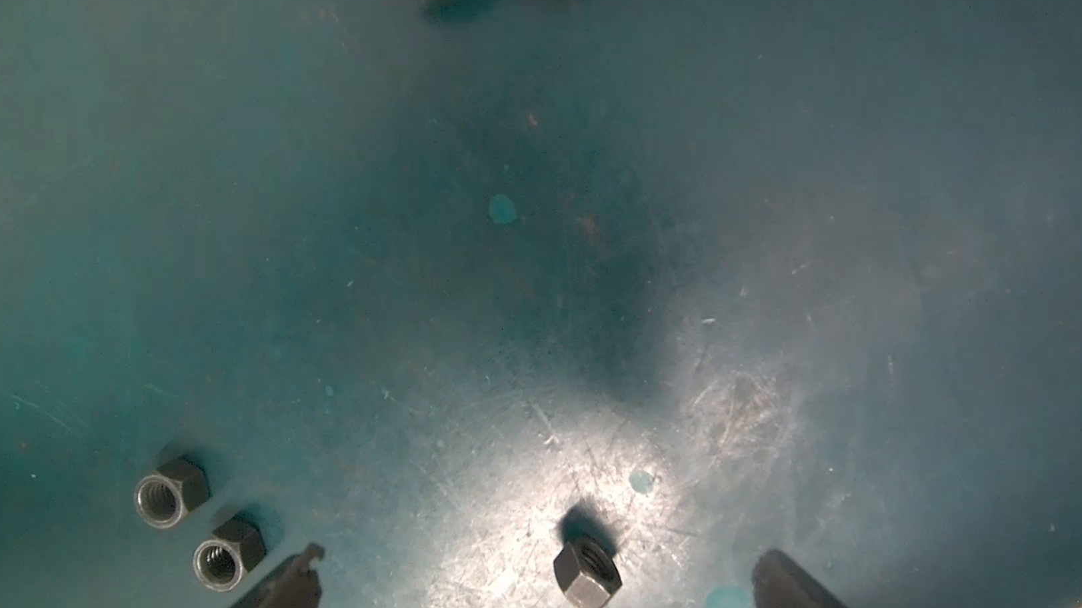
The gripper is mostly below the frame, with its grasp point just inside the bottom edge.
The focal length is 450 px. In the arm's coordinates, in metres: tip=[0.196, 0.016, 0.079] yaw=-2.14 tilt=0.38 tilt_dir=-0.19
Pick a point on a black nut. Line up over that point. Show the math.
Black nut: pixel (589, 575)
Where the gripper would land: (557, 447)
Offset right in the image ≈ 0.012 m
Offset up in the image ≈ -0.032 m
Image right, in the arm's axes = (cos(yaw), sin(yaw)) = (cos(-2.14), sin(-2.14)) = (-0.539, -0.842)
Image up, in the arm's axes = (-sin(yaw), cos(yaw)) = (0.842, -0.539)
Move = offset right × image right + offset up × image up = 0.012 × (-0.539, -0.842) + (-0.032) × (0.842, -0.539) = (-0.033, 0.007) m
Goal = tip + move = (0.196, 0.016) + (-0.033, 0.007) = (0.163, 0.023) m
Length of the move = √((-0.033)² + 0.007²) = 0.034 m
Lined up before the move (within 0.02 m)? 0.034 ≥ 0.02, so no
